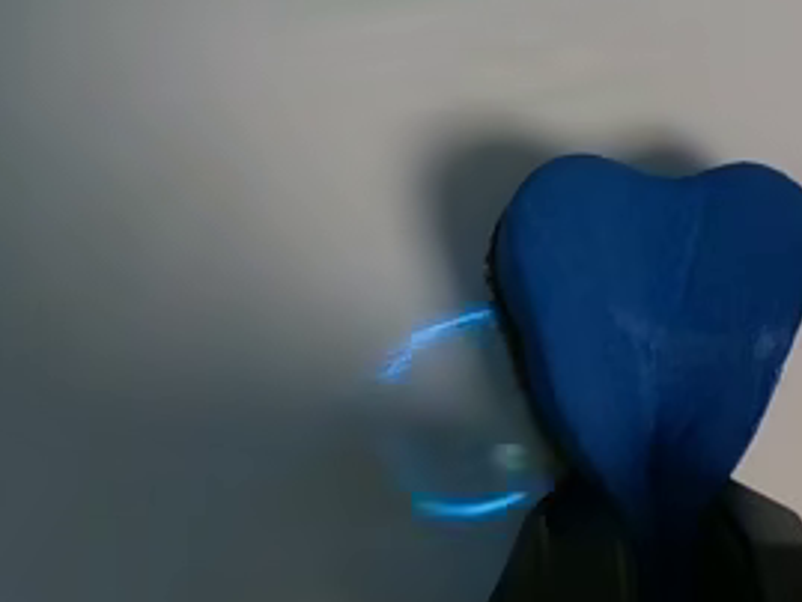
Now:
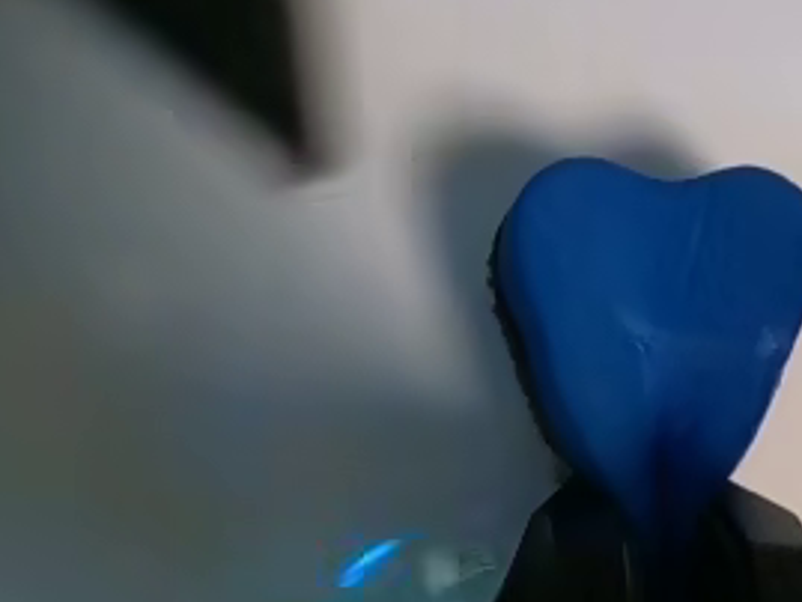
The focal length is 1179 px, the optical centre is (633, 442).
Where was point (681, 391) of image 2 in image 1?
moved
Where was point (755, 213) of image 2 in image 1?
moved
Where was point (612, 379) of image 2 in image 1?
moved
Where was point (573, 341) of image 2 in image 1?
moved
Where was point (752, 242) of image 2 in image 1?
moved
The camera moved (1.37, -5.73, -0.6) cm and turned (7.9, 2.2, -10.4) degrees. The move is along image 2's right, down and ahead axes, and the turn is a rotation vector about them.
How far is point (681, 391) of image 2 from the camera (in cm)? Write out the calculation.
In image 1: it moved, so can't triangulate
Estimated depth ≈ 13.3 cm
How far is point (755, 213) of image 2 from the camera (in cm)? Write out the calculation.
In image 1: it moved, so can't triangulate
Estimated depth ≈ 13.1 cm
